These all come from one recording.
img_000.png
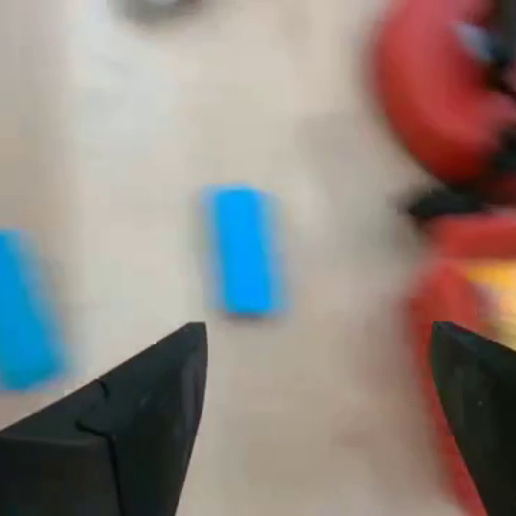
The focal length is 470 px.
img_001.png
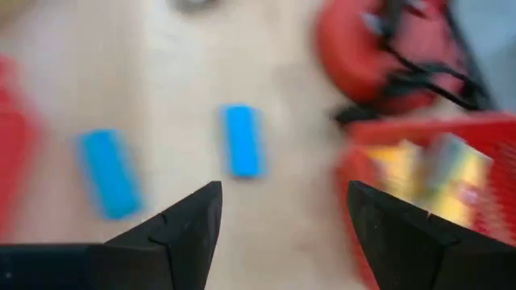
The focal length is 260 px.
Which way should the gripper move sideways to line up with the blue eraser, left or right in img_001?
left
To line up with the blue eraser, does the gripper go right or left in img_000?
left
